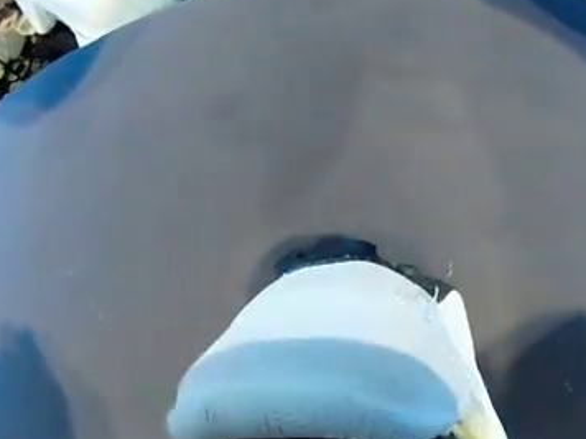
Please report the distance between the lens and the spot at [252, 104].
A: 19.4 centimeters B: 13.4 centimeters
A
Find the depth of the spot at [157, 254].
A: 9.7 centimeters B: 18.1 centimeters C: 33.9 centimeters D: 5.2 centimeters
B
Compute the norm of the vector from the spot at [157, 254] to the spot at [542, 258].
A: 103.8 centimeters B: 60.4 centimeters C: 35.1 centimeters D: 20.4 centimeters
D
